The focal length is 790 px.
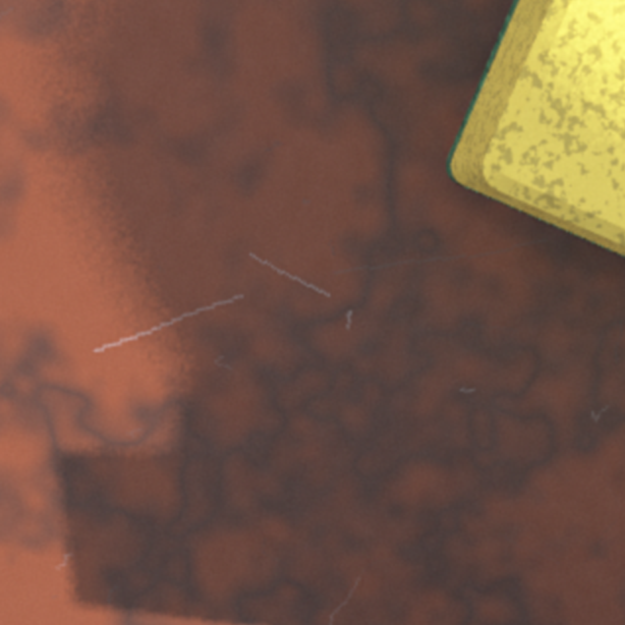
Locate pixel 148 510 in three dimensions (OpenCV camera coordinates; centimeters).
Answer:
(-3.3, 4.0, 16.1)

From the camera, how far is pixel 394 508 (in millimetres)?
159

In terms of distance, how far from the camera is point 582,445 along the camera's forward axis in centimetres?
15.6

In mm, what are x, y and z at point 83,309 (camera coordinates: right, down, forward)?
(-43, 0, 154)

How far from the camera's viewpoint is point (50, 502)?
0.528 feet

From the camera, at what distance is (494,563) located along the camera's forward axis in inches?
6.34

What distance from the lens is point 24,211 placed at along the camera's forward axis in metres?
0.151

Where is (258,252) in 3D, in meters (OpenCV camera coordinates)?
(-0.010, -0.011, 0.151)

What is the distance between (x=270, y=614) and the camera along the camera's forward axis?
164mm

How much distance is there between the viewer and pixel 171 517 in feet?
0.528

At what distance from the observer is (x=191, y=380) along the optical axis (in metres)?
0.156

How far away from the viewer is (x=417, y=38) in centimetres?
14.4
